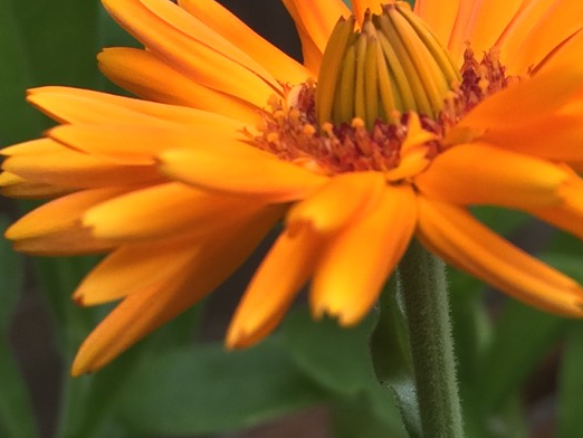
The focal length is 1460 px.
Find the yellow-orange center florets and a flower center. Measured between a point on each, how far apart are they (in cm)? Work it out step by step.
Yellow-orange center florets: pixel (375, 95), depth: about 12.4 cm
Flower center: pixel (383, 69), depth: about 12.3 cm
Gap across the image: about 0.2 cm
Depth gap = 12.4 - 12.3 = 0.1 cm
Distance = sqrt(gap across the image^2 + depth gap^2) = sqrt(0.2^2 + 0.1^2) = 0.2 cm
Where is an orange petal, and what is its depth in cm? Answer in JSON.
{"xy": [121, 108], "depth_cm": 11.3}
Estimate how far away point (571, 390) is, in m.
0.22
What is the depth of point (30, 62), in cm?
18.0
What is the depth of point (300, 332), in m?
0.19
